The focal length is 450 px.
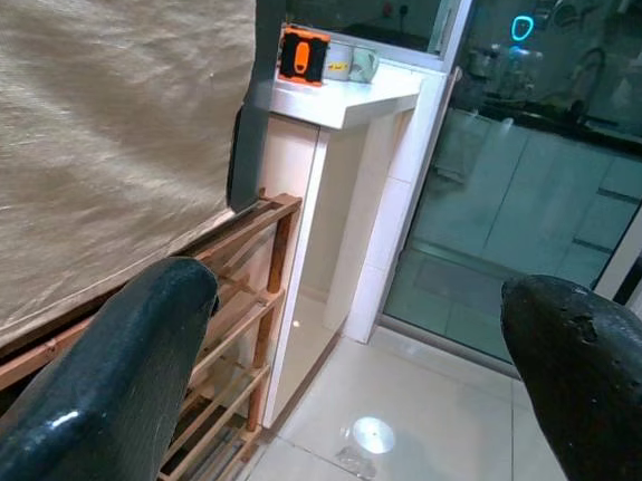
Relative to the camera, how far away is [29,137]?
28.6cm

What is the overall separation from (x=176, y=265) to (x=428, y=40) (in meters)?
1.139

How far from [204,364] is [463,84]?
92.5 cm

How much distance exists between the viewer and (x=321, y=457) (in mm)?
982

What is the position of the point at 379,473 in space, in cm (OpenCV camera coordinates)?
(12.5, 50.3, 96.8)

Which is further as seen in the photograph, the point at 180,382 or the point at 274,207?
the point at 274,207

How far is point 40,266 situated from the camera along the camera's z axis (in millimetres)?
325

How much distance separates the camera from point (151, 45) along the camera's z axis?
35.1cm

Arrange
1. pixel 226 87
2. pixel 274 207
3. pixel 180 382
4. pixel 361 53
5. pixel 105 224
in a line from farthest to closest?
1. pixel 361 53
2. pixel 274 207
3. pixel 226 87
4. pixel 105 224
5. pixel 180 382

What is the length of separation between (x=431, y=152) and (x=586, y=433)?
111.8 cm

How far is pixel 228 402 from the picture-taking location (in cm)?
83.8

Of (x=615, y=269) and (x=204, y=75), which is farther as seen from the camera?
(x=615, y=269)

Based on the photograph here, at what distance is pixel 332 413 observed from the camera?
1081 millimetres

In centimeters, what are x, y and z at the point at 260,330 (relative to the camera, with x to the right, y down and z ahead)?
(-11.0, 16.5, 82.2)

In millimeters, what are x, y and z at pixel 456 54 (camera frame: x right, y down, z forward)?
(306, -423, 1024)

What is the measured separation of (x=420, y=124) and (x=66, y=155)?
882 millimetres

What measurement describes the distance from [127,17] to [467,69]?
3.241ft

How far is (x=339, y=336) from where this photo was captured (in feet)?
4.345

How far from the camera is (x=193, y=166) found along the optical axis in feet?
1.505

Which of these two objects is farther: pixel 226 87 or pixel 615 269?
pixel 615 269

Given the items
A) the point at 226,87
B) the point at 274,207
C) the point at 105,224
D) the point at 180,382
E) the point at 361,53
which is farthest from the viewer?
the point at 361,53

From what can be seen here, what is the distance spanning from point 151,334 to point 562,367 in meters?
0.069

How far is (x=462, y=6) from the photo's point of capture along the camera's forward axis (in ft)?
3.243
